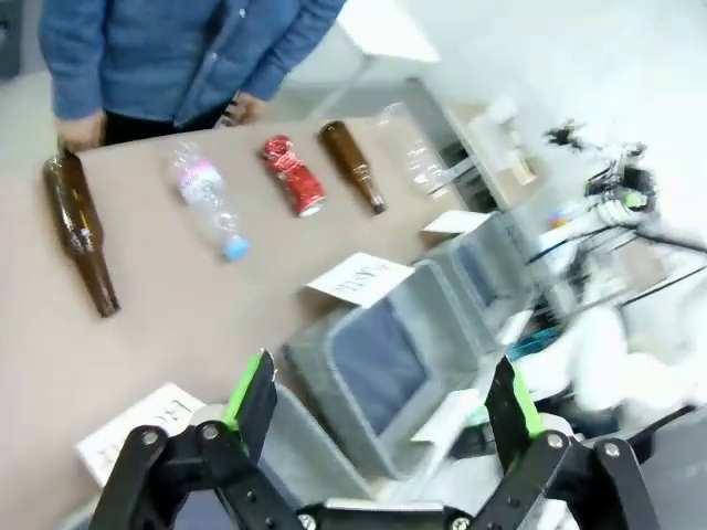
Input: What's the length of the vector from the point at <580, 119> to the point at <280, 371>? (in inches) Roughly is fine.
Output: Roughly 128 inches in a straight line.
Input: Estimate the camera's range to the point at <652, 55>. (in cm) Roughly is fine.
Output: It's roughly 214 centimetres from the lens.
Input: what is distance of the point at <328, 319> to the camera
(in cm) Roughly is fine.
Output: Around 51 centimetres.
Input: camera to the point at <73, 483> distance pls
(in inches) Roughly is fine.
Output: Around 11 inches.
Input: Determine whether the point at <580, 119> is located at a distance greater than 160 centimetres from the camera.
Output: yes
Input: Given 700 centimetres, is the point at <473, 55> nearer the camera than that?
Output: yes
